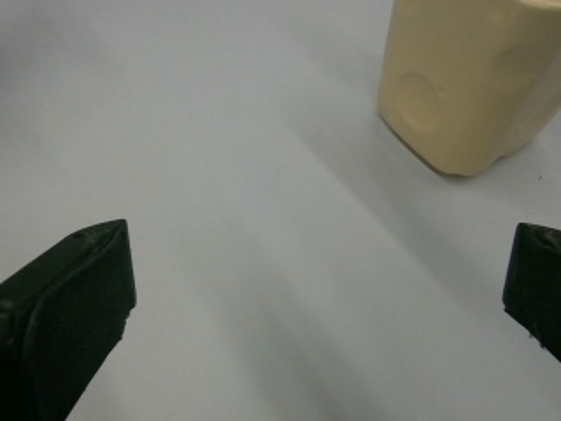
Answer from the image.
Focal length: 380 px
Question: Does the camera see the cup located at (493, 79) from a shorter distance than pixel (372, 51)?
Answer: Yes.

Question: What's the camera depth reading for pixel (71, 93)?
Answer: 11.3 inches.

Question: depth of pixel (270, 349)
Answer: 7.3 inches.

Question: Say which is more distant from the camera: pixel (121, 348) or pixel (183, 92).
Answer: Pixel (183, 92).

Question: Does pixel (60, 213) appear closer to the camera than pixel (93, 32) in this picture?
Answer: Yes.

